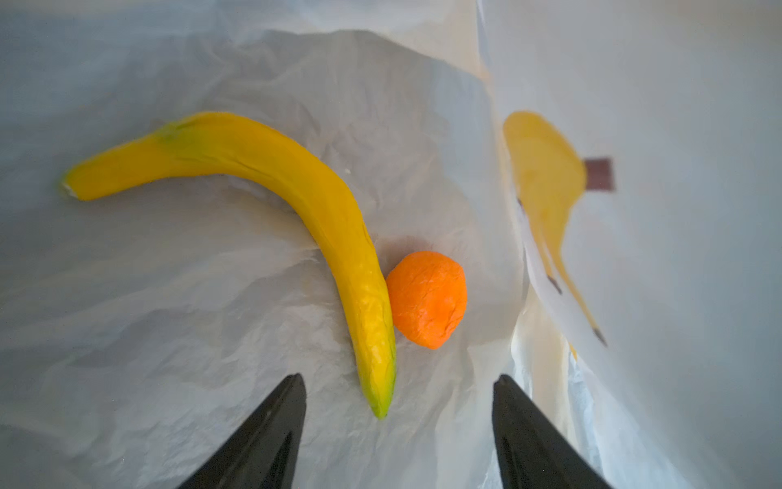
**Question:** Horizontally, relative to the long banana at x=213, y=143, is the small round orange fruit at x=427, y=286 left or right in the picture?
**Answer:** Right.

**Question:** Looking at the picture, is the small round orange fruit at x=427, y=286 down or up from the long banana at x=213, y=143? Just say which.
**Answer:** Down.

